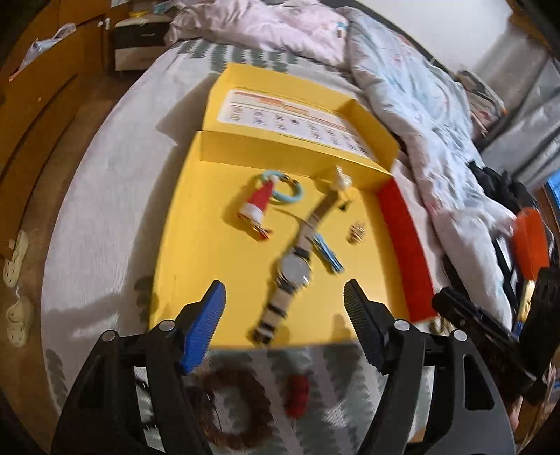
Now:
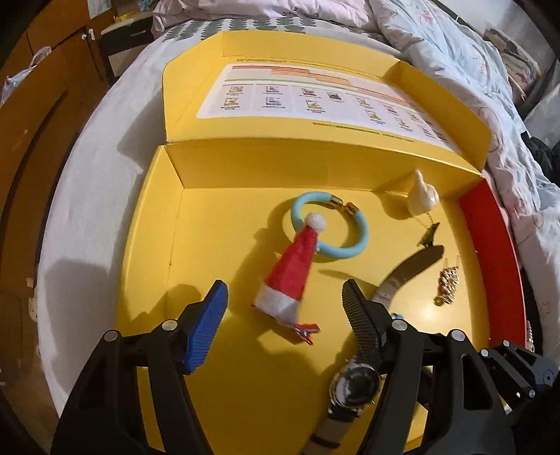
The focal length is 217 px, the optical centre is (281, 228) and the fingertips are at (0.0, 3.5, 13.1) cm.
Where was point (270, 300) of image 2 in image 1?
[248, 208]
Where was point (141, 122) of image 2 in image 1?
[173, 114]
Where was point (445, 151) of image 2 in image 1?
[362, 157]
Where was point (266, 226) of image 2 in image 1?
[246, 184]
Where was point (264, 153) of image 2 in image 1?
[251, 146]
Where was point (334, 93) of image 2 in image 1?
[294, 119]
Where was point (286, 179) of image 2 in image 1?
[260, 163]
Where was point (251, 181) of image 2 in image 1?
[240, 161]
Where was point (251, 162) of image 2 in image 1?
[243, 150]
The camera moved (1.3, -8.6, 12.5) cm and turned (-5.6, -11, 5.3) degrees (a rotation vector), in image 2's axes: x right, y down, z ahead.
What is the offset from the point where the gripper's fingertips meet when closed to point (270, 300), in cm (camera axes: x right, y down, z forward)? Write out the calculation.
Match in image 1: (248, 208)
Lens distortion: small
Without the rotation = (248, 208) rotated by (5.6, 11, -5.3) degrees = (287, 188)
Disparity in y = 188 - 300 = -112 px
Pixels from centre = 188 - 228 = -40 px
Depth = (focal length * move down - pixels from centre * move ahead) / disparity = (217 * (-8.6) - (-40) * 12.5) / (-112) = (-1866.2 - (-500)) / (-112) = -1366.2 / (-112) = 12.2 cm
Right of the camera ≈ -0.7 cm
Down from the camera ≈ 4.3 cm
From the fingertips = (right, down, depth) - fingertips = (-0.7, 4.3, 12.2) - (0.0, 3.5, 13.1) = (-0.7, 0.8, -0.9) cm
Between the fingers? yes
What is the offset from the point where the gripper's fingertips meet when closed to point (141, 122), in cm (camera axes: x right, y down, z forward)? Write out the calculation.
Match in image 1: (173, 114)
Lens distortion: significant, but it mostly cancels in the depth
Without the rotation = (173, 114) rotated by (5.6, 11, -5.3) degrees = (206, 104)
Disparity in x = 206 - 141 = 65 px
Pixels from centre = 206 - 281 = -75 px
Depth = (focal length * move right - pixels from centre * move ahead) / disparity = (217 * 1.3 - (-75) * 12.5) / 65 = (282.1 - (-937.5)) / 65 = 1219.6 / 65 = 18.8 cm
Right of the camera ≈ -16.0 cm
Down from the camera ≈ -12.1 cm
From the fingertips = (right, down, depth) - fingertips = (-16.0, -12.1, 18.8) - (0.0, 3.5, 13.1) = (-16.0, -15.6, 5.7) cm
Between the fingers? no
